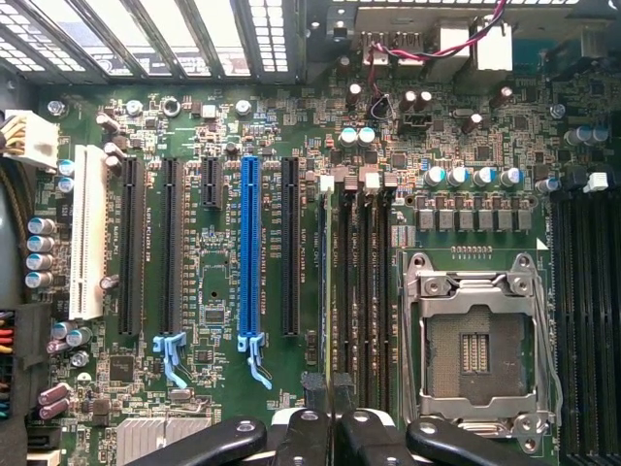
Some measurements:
Question: How far does the camera sit from the motherboard at (x=222, y=125)? Answer in a sentence.
Answer: It's about 204 mm away.

Question: How far does the camera sit from the spot at pixel (x=374, y=344)? Tell me briefly.
Answer: Roughly 196 mm.

Question: Checking: how far is the motherboard at (x=222, y=125) from the ram at (x=328, y=291)? Tell me briefly.
Answer: Close to 104 mm.

Question: Depth reading at the spot at pixel (x=385, y=218)? Answer in a sentence.
Answer: Its depth is about 199 mm.

Question: need distance the spot at pixel (x=173, y=149) to the spot at pixel (x=374, y=344)
Tell me briefly.
Answer: About 147 mm.

Question: Straight-line distance, the spot at pixel (x=385, y=218) to the spot at pixel (x=501, y=403)? Answer in a sentence.
Answer: The distance is about 111 mm.

Question: From where this photo was taken, how far away is the spot at pixel (x=355, y=48)? Answer in a sentence.
Answer: I'd estimate 197 mm.

Question: Estimate the distance from the camera to the spot at pixel (x=501, y=403). Tell me briefly.
Answer: Depth: 192 mm.

